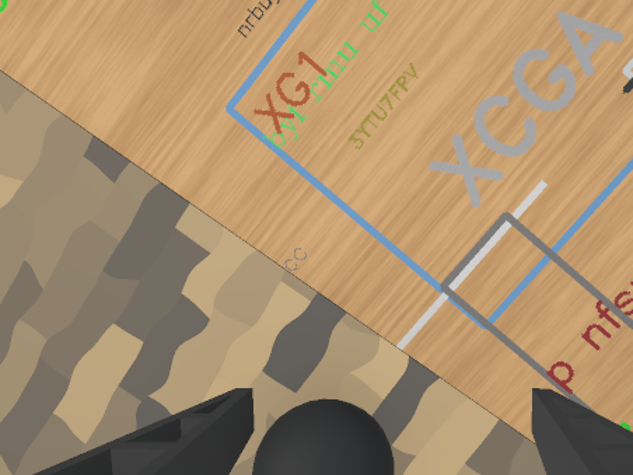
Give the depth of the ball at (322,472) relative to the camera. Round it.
15 centimeters

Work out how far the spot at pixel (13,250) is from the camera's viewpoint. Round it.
20 centimeters

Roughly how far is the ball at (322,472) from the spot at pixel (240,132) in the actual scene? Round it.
10 centimeters

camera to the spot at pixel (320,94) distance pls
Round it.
18 centimeters

